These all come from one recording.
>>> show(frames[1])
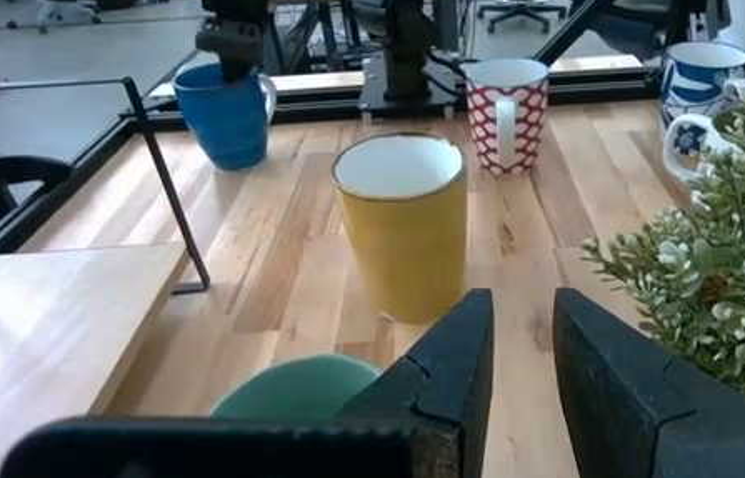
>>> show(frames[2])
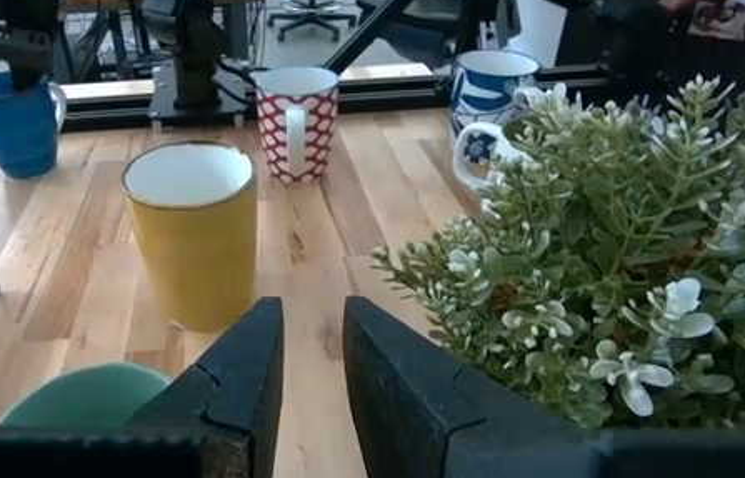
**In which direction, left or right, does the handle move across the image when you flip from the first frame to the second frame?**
left

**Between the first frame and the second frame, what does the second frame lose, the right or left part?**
left

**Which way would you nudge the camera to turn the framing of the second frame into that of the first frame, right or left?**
left

